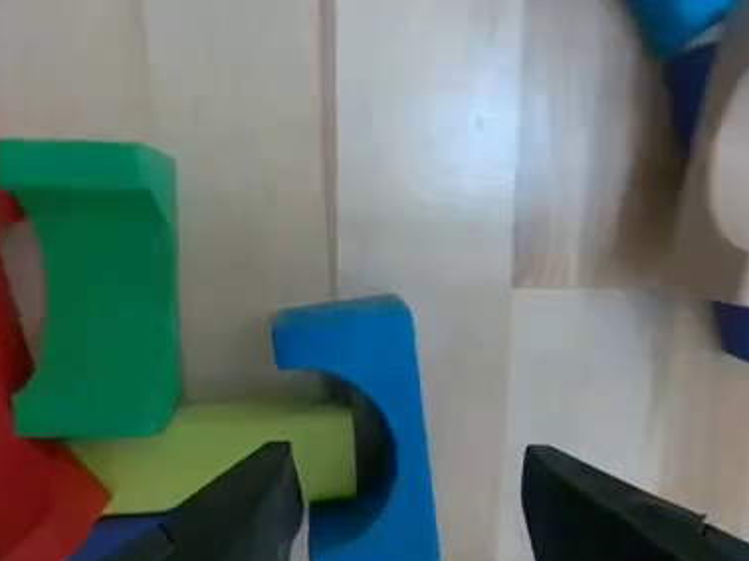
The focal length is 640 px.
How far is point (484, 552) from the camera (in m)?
0.177
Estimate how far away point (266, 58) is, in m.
0.148
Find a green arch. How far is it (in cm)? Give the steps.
Pixel: (94, 288)
Endpoints: (84, 141), (90, 439)
Apparent span = sqrt((90 - 84)**2 + (439 - 141)**2) = 298 px
True span ~ 6.1 cm
Depth = focal length * true span / apparent span = 640 * 6.1 / 298 = 13.1 cm
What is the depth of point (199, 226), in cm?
15.5
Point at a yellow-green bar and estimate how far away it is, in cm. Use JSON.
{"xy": [213, 454], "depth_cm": 15.4}
